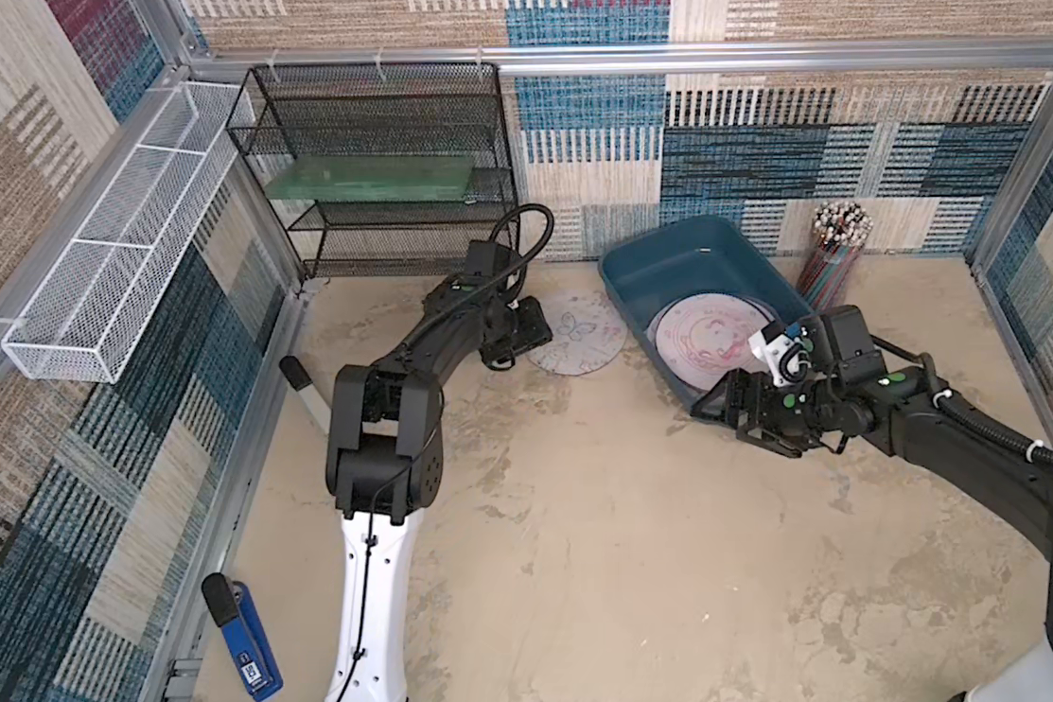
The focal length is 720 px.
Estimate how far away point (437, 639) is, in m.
0.853
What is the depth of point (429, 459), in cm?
65.6
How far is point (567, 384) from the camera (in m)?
1.077
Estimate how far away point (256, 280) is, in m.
1.168
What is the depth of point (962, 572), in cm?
89.5
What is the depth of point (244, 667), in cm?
79.5
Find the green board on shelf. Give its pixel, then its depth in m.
(312, 179), 0.997 m
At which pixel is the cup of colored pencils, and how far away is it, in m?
(841, 227), 1.029 m
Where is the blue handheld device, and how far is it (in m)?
(230, 601), 0.837 m
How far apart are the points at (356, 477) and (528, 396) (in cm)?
43.2
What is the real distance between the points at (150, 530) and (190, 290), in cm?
31.6
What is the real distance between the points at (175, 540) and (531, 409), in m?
0.490
